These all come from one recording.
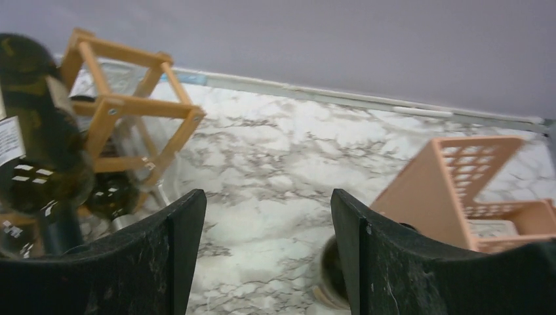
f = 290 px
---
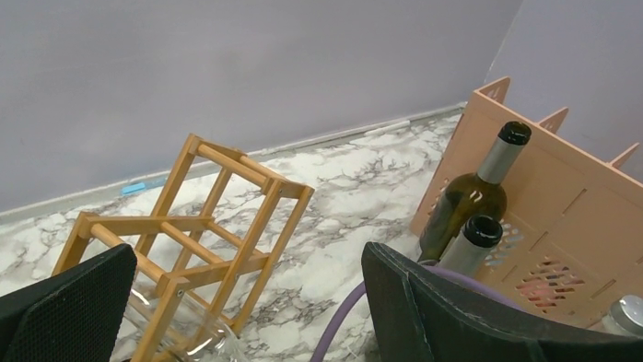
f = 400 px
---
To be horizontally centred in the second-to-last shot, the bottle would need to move right.
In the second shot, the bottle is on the right.
